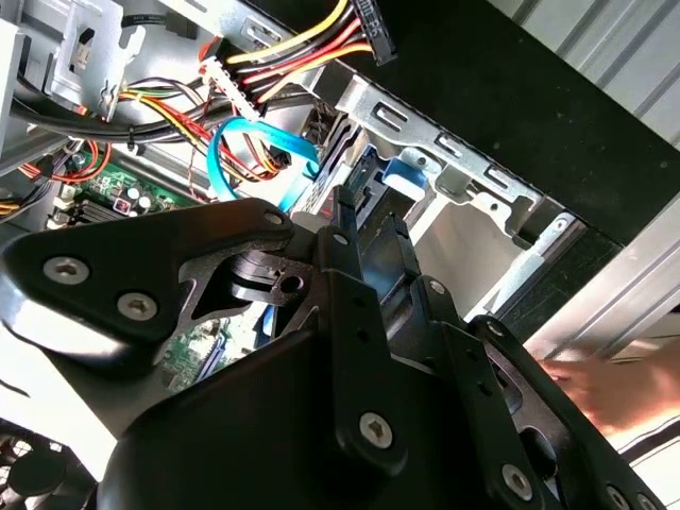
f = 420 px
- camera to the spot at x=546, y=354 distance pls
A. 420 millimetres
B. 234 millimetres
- A. 420 millimetres
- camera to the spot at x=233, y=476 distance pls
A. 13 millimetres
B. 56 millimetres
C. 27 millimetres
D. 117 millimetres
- B. 56 millimetres
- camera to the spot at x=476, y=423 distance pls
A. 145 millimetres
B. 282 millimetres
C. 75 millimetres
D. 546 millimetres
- C. 75 millimetres
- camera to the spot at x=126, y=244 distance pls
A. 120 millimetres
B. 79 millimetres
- B. 79 millimetres
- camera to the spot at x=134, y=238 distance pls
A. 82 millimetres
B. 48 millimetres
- A. 82 millimetres
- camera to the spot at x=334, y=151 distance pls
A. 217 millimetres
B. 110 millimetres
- A. 217 millimetres
